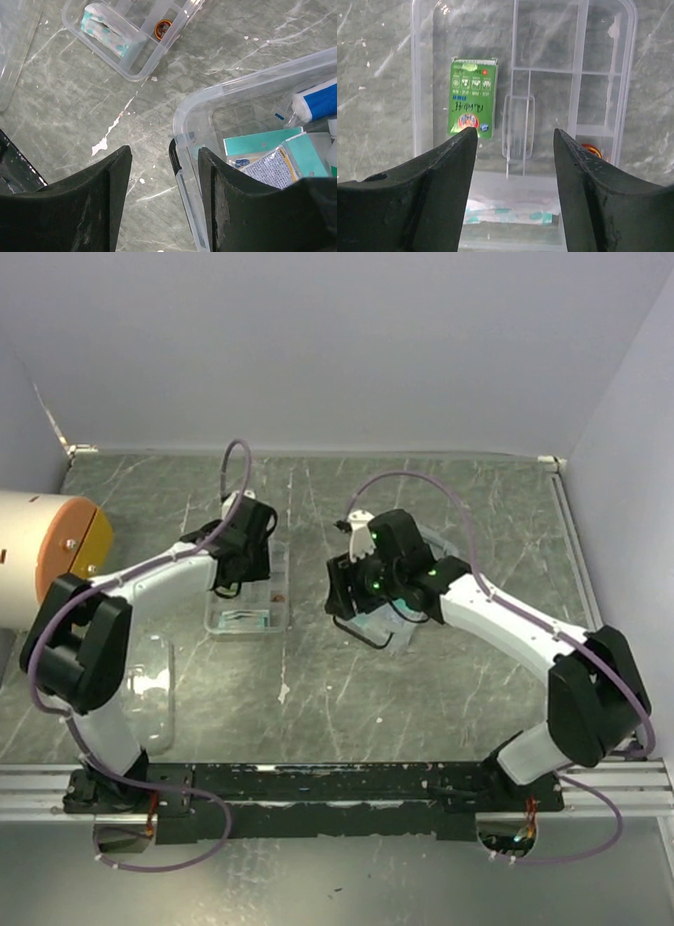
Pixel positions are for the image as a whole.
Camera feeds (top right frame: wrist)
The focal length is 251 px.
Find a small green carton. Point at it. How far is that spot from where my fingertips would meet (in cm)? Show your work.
Where the fingertips would meet: at (526, 136), depth ≈ 14.9 cm
Small green carton: at (473, 98), depth ≈ 18.1 cm
Forward = object depth - fingertip depth = 18.1 - 14.9 = 3.2 cm
Right of the fingertips ≈ -3.8 cm
Down from the fingertips ≈ -2.3 cm
Distance = √(forward² + right² + down²) = √(3.2² + (-3.8)² + (-2.3)²) = 5.5 cm
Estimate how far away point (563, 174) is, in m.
0.12
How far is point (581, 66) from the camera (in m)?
0.20
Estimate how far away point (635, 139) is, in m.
0.21
